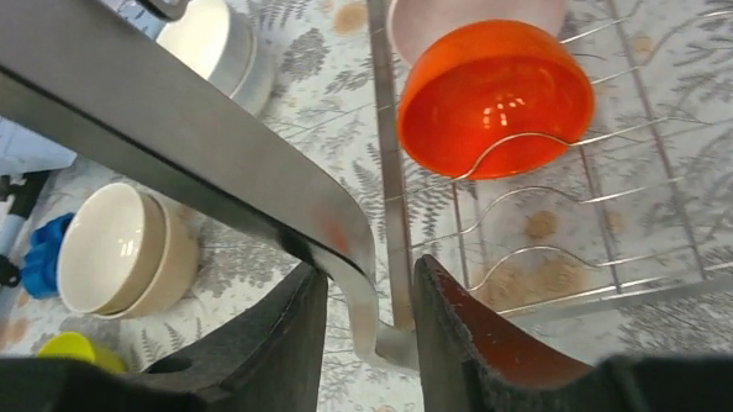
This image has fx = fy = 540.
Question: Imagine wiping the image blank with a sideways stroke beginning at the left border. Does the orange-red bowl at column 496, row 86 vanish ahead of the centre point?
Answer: No

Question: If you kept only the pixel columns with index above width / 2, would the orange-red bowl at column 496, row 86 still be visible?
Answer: Yes

